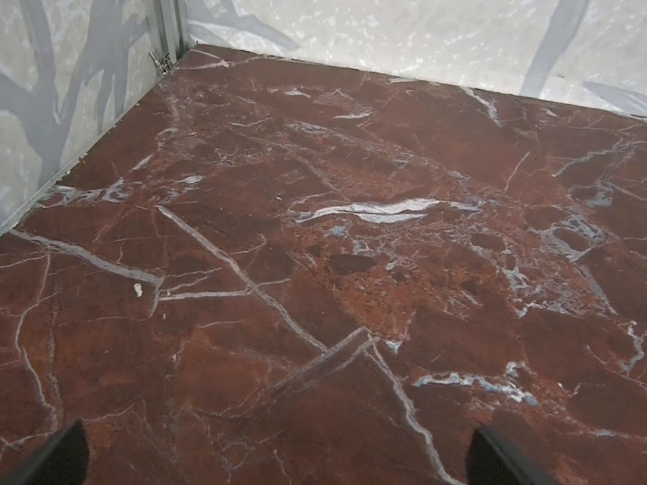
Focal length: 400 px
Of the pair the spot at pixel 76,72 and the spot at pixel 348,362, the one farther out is the spot at pixel 76,72.
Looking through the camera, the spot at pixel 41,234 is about 22.4 centimeters away.
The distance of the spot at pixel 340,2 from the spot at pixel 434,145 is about 18.6 centimeters.
